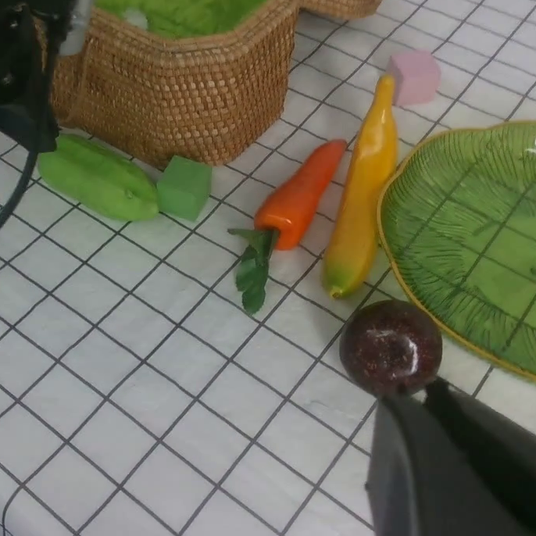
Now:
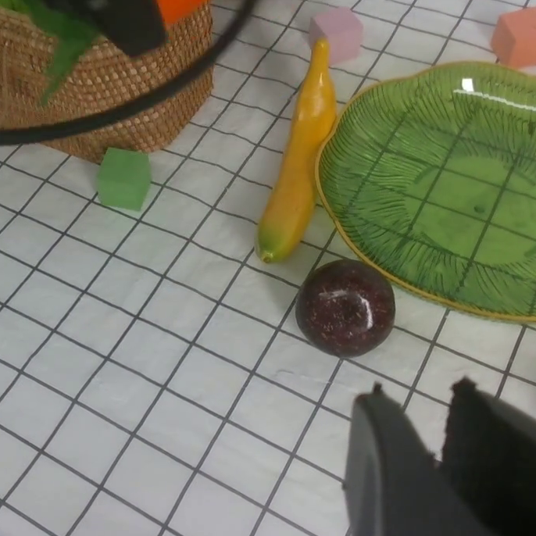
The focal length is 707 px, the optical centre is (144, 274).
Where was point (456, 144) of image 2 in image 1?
[520, 202]
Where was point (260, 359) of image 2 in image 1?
[296, 387]
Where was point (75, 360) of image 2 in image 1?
[112, 358]
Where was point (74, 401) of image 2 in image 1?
[106, 398]
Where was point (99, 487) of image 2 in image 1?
[119, 486]
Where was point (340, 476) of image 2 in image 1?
[360, 512]
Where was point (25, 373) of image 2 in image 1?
[61, 363]
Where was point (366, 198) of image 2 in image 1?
[424, 243]
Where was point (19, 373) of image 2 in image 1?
[56, 362]
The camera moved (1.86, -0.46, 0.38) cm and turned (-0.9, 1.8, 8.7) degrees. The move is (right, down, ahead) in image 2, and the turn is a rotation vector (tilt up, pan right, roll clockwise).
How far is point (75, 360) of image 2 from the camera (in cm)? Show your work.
In image 1: (112, 358)
Lens distortion: small
Without the rotation = (112, 358) rotated by (0.9, -1.8, -8.7) degrees = (102, 352)
Parallax in x = 102 − 75 = 27 px
Pixels from centre = 102 − 144 = -42 px
Depth = (focal length × move right − pixels from centre × move ahead) / parallax = (707 × 1.86 − (-42) × 0.38) / 27 = (1315.02 − (-15.96)) / 27 = 1330.98 / 27 = 49.3 cm
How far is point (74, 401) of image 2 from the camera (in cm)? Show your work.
In image 1: (106, 398)
Lens distortion: small
Without the rotation = (106, 398) rotated by (0.9, -1.8, -8.7) degrees = (102, 393)
Parallax in x = 102 − 74 = 28 px
Pixels from centre = 102 − 144 = -42 px
Depth = (focal length × move right − pixels from centre × move ahead) / parallax = (707 × 1.86 − (-42) × 0.38) / 28 = (1315.02 − (-15.96)) / 28 = 1330.98 / 28 = 47.5 cm
